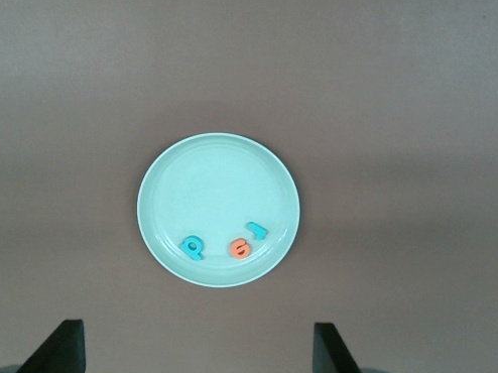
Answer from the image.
Operator: So how far away from us is the blue plate seen at [218, 210] in this picture, in mm?
Robot: 496 mm
